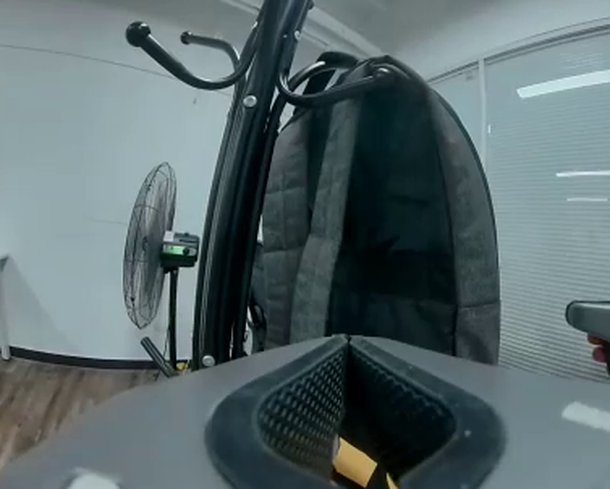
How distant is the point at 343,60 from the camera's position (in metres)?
0.219

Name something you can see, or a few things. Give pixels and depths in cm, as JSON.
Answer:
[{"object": "standing fan", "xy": [152, 259], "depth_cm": 103.8}]

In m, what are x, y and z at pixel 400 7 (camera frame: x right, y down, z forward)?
(0.725, -1.987, 1.402)

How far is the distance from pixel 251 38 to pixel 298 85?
0.069 m

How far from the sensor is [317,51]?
5.792 feet

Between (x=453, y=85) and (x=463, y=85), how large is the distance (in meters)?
0.069

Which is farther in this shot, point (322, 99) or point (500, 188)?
point (500, 188)

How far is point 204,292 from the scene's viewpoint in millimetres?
216

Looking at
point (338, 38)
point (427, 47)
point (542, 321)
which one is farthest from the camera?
point (338, 38)

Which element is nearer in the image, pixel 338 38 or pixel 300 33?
pixel 300 33

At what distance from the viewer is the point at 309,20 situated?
1286mm

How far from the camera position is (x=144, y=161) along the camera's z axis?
137.8 cm

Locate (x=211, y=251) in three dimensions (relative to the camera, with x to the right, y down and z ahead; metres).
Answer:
(-0.083, 0.007, 0.213)

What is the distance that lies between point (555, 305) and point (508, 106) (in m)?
0.971

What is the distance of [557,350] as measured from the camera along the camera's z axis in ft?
2.129

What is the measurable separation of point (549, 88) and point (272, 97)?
1.344 m

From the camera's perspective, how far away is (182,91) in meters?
1.406

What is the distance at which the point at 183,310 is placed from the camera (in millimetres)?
1569
